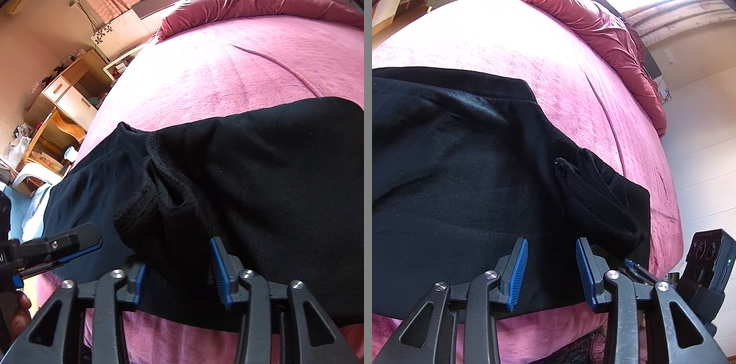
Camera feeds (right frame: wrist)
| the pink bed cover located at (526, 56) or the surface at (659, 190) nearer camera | The pink bed cover located at (526, 56). |
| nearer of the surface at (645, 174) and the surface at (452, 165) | The surface at (452, 165). |
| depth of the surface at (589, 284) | 7 centimetres. |
